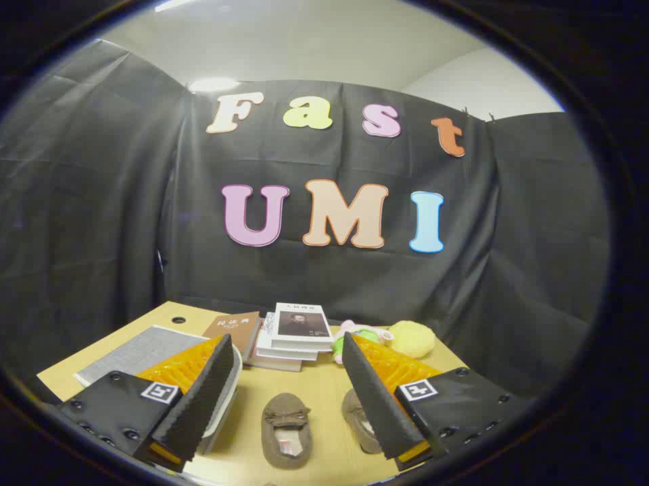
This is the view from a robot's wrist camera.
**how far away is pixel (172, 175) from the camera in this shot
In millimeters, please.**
977 millimeters

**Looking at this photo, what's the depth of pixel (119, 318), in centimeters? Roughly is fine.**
74 centimeters

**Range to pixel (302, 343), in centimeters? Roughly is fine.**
51 centimeters

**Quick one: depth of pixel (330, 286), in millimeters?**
998 millimeters

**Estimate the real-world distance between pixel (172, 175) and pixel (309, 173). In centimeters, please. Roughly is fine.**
77 centimeters

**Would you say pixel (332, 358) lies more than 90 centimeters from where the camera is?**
no

